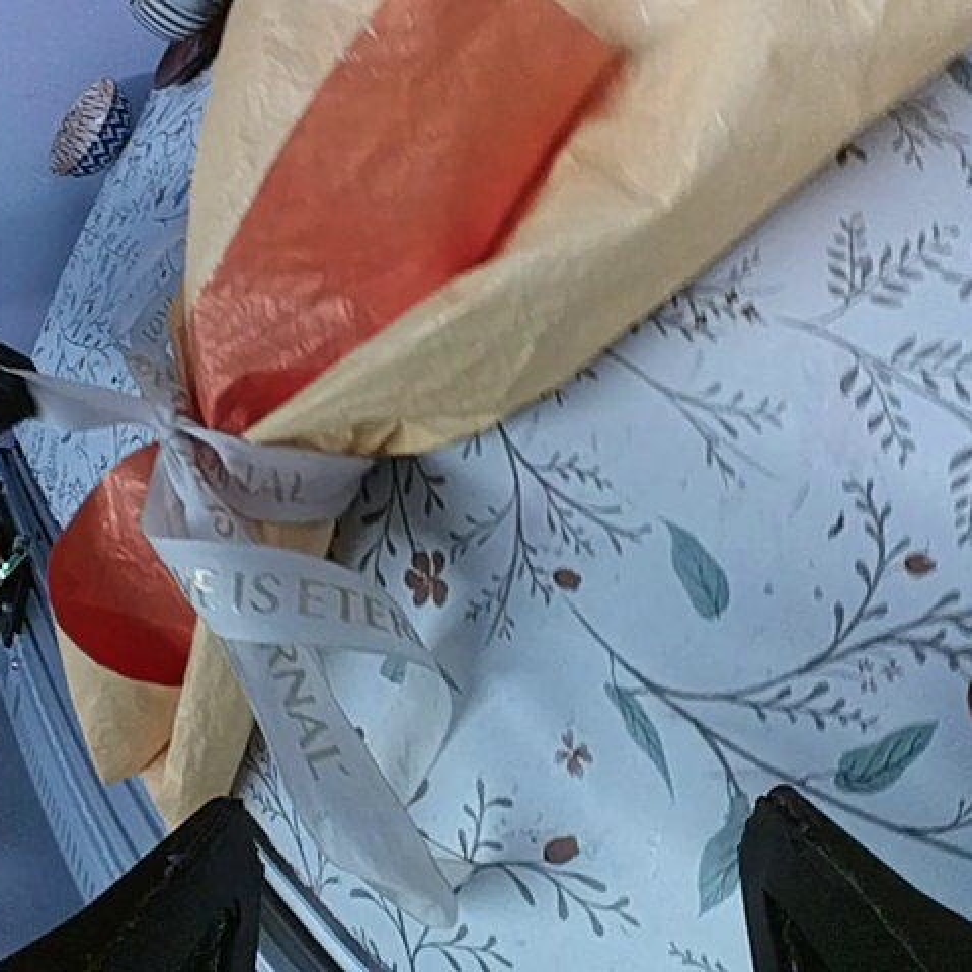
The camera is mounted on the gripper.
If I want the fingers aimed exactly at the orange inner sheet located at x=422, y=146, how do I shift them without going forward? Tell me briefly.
1.5cm to the left and 9.4cm up, then it's aligned.
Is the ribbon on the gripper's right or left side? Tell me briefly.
Left, judging by the image.
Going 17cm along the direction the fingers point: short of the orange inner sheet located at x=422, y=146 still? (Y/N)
N
